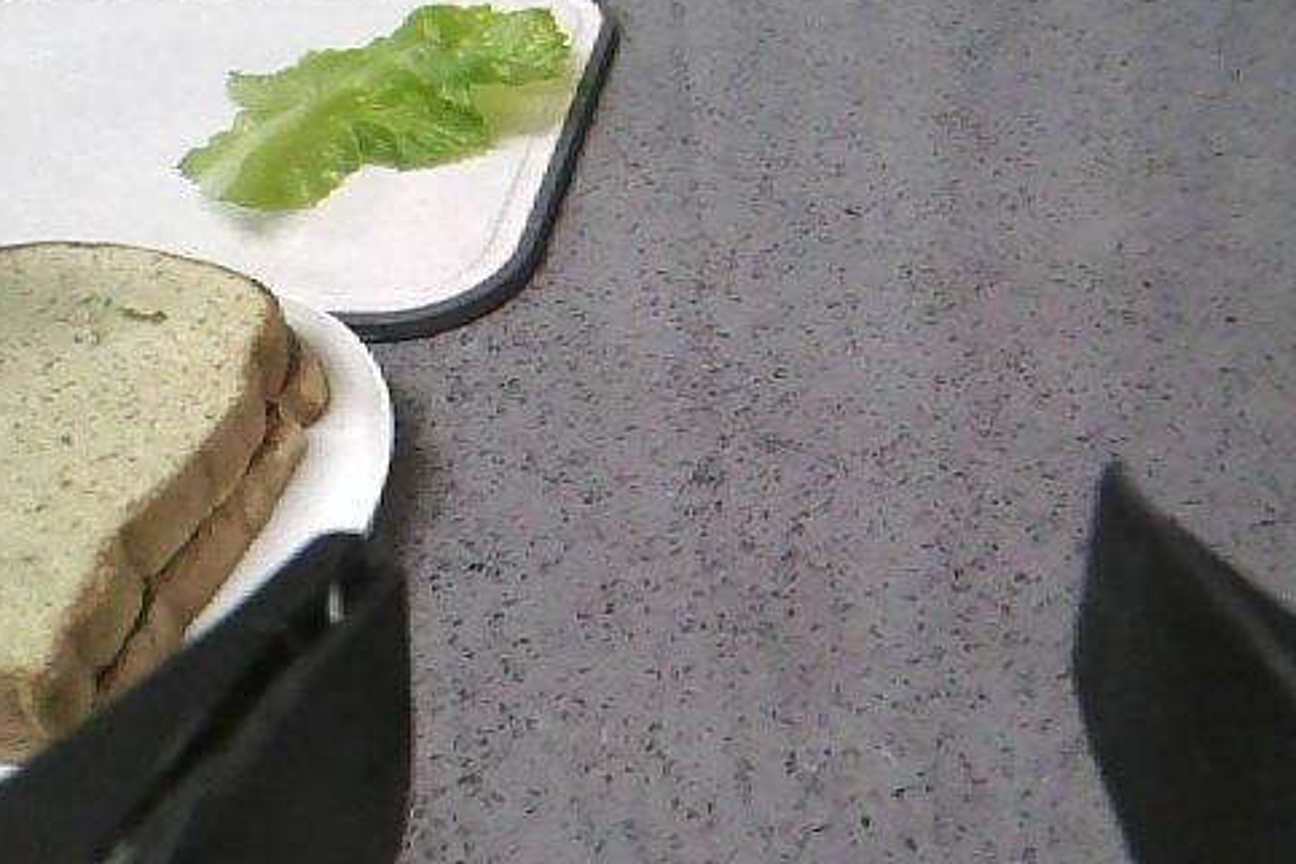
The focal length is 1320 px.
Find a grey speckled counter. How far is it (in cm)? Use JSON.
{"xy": [1010, 175], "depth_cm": 47.1}
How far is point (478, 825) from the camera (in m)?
0.28
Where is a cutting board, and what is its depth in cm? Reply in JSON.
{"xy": [22, 127], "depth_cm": 52.7}
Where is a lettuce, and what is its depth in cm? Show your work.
Pixel: (382, 103)
Edges: (186, 174), (570, 38)
Size in pixels = sqrt((570 - 186)^2 + (174 - 38)^2) = 407 px
Actual size: about 15.0 cm
Distance from the camera = focal length * actual size / size in pixels = 1320 * 15.0 / 407 = 48.6 cm
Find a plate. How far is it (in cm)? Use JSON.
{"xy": [344, 449], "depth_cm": 36.0}
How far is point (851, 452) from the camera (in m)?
0.36
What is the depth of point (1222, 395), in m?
0.37
